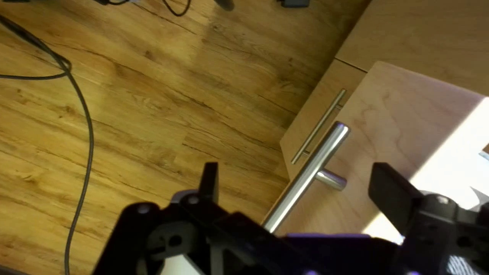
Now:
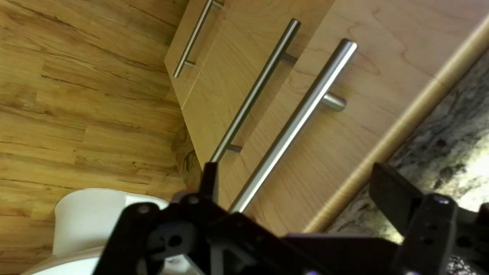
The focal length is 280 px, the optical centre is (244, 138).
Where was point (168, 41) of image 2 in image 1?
[284, 125]
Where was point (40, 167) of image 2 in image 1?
hidden
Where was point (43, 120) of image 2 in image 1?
[174, 178]
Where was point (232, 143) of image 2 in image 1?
hidden
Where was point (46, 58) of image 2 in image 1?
[189, 131]
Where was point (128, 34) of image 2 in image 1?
[252, 116]
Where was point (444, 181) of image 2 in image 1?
out of view
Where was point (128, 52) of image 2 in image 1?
[249, 131]
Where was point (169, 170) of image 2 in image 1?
hidden
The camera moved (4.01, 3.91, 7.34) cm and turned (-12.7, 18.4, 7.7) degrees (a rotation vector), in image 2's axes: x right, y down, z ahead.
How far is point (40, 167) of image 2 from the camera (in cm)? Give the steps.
Match in image 1: hidden, so can't triangulate
Depth by eye ≈ 96.2 cm
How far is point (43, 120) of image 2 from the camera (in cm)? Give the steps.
Match in image 1: (174, 178)
Lens distortion: small
Without the rotation = (174, 178) rotated by (12.7, -18.4, -7.7) degrees = (70, 133)
Disparity in x = 70 − 43 = 27 px
Pixels from centre = 70 − 244 = -174 px
Depth = (focal length × move right − pixels from centre × move ahead) ÷ disparity = (280 × 4.01 − (-174) × 7.34) ÷ 27 = (1122.8 − (-1277.16)) ÷ 27 = 2399.96 ÷ 27 = 88.9 cm
